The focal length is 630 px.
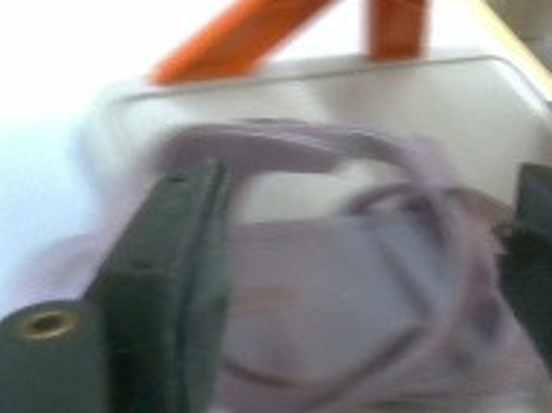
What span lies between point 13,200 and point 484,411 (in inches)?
6.15

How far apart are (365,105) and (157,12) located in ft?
0.31

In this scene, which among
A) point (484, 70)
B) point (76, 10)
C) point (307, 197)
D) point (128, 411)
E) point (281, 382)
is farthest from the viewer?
point (484, 70)

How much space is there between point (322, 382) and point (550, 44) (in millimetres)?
1628

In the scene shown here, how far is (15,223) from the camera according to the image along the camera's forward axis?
0.18 m

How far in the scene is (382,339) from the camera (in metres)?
0.17

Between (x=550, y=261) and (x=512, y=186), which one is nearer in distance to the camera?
(x=550, y=261)

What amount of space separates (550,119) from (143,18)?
213 millimetres

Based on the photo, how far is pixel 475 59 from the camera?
325 millimetres

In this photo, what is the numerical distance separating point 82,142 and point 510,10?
164.9 centimetres

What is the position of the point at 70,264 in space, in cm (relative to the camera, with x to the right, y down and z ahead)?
(-5.6, 1.6, 17.6)

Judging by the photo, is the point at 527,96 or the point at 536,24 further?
the point at 536,24

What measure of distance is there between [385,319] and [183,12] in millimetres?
160

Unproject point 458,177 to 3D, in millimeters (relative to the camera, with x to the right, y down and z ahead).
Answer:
(77, -12, 261)

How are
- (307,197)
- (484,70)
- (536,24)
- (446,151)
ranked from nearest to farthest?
(307,197) → (446,151) → (484,70) → (536,24)

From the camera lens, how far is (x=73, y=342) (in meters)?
0.07

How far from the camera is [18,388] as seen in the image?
0.193ft

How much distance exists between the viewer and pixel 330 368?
16.8 centimetres

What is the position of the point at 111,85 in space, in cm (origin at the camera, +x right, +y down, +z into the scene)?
(-5.4, -4.0, 20.8)

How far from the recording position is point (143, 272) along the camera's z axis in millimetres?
71

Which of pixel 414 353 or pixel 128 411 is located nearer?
pixel 128 411

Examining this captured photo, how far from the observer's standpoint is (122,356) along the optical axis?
0.238ft

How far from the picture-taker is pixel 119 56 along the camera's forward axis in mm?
234
